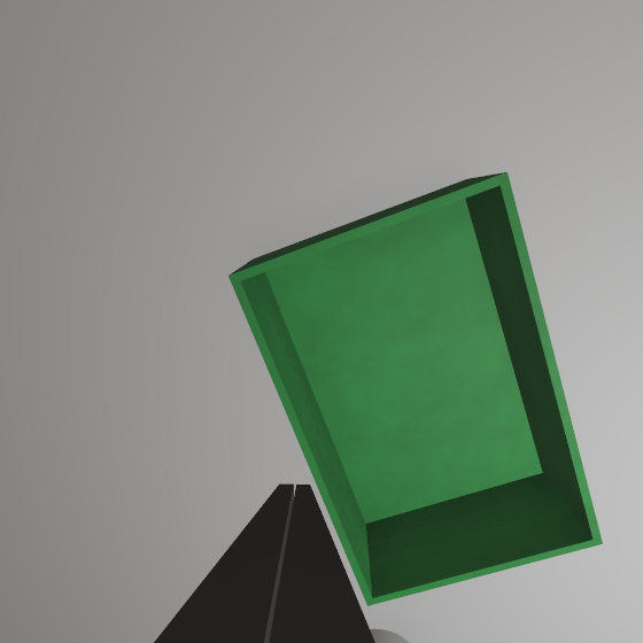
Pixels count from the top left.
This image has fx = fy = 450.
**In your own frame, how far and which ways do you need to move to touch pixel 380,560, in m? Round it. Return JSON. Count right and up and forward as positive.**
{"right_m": 0.05, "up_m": -0.20, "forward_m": 0.20}

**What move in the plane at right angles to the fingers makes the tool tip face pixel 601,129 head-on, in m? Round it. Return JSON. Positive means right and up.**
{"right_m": 0.21, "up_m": 0.14}

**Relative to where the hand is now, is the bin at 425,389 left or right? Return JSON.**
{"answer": "right"}

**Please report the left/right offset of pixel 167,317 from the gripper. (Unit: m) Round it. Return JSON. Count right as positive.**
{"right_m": -0.13}

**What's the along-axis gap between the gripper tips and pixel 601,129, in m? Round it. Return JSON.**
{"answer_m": 0.24}

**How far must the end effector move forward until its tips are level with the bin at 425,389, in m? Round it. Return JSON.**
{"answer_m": 0.25}

